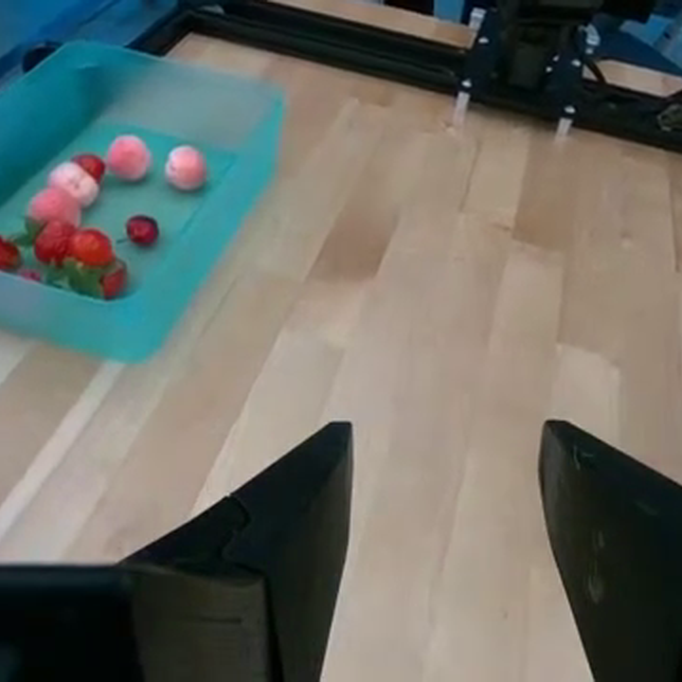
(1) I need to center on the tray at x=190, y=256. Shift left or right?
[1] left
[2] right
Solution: 1
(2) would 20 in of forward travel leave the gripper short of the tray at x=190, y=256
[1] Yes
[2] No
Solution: 2
